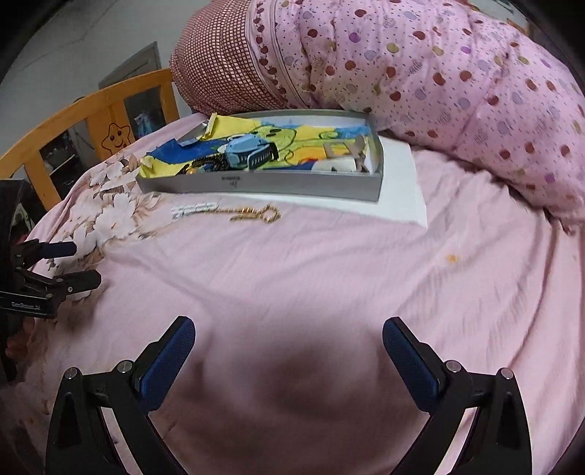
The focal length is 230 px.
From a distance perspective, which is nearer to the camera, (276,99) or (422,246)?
(422,246)

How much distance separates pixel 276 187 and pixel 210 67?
0.40 metres

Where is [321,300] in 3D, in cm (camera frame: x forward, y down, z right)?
(15.0, 3.2, 2.3)

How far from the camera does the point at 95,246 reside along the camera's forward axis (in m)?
0.22

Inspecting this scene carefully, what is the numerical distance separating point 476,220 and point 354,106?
0.29 meters

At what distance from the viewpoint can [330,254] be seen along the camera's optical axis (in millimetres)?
178

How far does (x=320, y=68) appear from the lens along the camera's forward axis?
300 millimetres

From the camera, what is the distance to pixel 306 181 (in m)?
0.22

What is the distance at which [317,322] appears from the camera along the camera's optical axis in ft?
0.46

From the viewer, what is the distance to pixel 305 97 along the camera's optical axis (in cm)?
37.5

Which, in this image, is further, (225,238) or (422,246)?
(225,238)

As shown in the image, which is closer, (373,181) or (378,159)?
(373,181)

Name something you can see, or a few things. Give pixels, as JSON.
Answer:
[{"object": "wooden bed rail", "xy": [73, 121]}, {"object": "pink dotted quilt", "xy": [438, 84]}, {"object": "gold chain", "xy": [255, 214]}, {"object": "blue watch", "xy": [248, 151]}, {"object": "white bracelet", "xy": [193, 210]}, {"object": "checked pillow", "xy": [219, 61]}]

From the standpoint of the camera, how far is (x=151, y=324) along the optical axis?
0.14 m

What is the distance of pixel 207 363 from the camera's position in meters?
0.12

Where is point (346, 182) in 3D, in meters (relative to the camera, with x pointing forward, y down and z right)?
(0.213, -0.072, 0.058)

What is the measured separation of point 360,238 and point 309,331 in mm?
95

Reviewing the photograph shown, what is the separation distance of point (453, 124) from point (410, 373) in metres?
0.35
